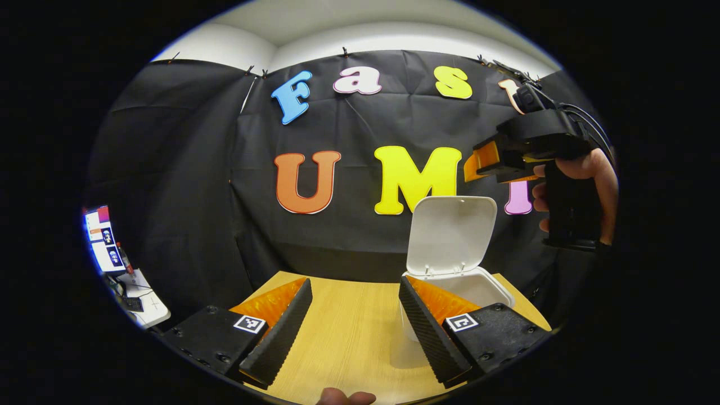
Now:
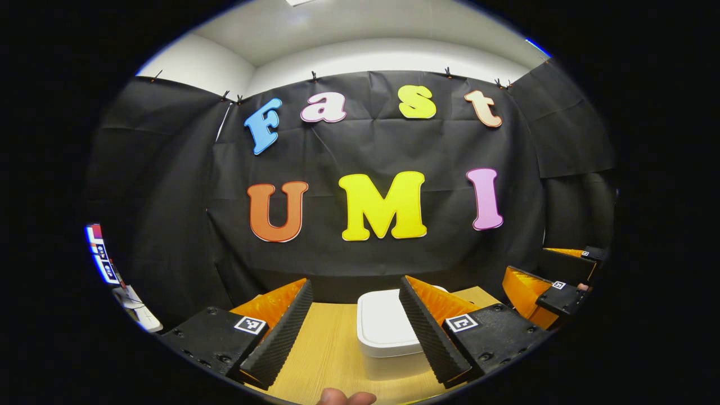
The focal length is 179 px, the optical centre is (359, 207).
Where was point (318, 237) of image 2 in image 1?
[349, 209]
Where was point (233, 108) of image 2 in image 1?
[258, 82]
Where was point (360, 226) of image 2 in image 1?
[395, 199]
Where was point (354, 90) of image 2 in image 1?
[389, 66]
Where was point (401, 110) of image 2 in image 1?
[438, 88]
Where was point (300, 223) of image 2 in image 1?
[331, 193]
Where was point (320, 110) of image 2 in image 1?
[354, 82]
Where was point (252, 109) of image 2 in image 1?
[279, 82]
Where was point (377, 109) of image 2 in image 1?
[413, 85]
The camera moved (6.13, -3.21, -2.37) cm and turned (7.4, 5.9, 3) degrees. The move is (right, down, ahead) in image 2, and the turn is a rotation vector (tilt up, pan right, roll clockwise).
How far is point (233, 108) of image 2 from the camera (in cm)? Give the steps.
In image 1: (258, 82)
Lens distortion: too large to triangulate
Estimated depth ≈ 70.0 cm
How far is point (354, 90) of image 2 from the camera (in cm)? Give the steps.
In image 1: (389, 66)
Lens distortion: too large to triangulate
Estimated depth ≈ 71.6 cm
